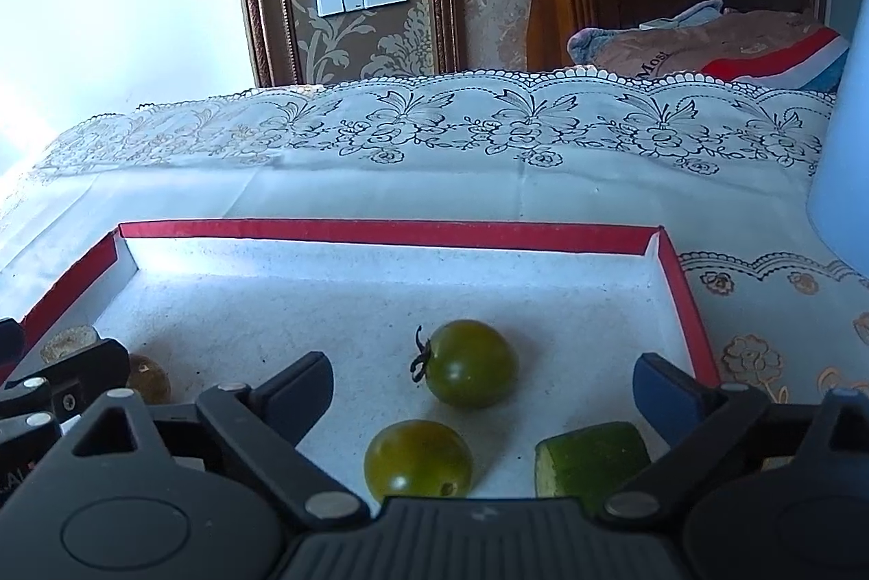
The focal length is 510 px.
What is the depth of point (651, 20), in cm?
119.9
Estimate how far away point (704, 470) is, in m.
0.062
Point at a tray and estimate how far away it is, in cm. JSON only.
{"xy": [221, 302], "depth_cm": 24.3}
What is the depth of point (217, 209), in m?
0.330
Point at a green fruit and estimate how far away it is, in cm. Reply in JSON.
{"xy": [469, 367], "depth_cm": 17.3}
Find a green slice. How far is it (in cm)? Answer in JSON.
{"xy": [587, 463], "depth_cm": 13.4}
